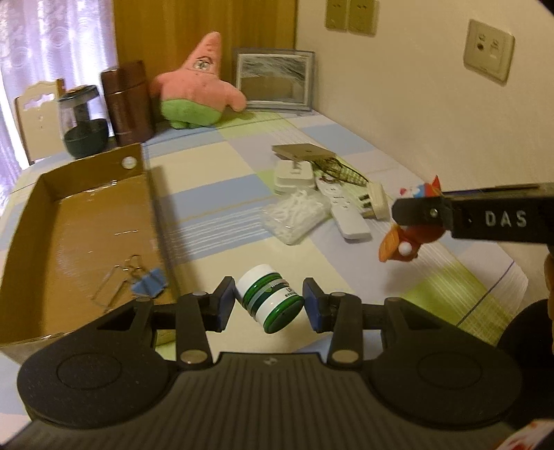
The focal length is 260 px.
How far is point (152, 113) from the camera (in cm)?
53.8
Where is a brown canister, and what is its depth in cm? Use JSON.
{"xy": [124, 83], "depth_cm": 43.7}
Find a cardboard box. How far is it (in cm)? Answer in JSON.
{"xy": [87, 216], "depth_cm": 34.1}
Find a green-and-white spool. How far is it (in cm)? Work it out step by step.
Location: (266, 296)
Endpoints: (244, 274), (290, 321)
Size in the image = sqrt((290 - 244)^2 + (321 - 274)^2) = 66 px
True size: about 3.7 cm
Depth = focal length * true size / size in the image = 260 * 3.7 / 66 = 14.6 cm
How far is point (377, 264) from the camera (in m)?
0.294
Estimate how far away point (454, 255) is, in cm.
30.1
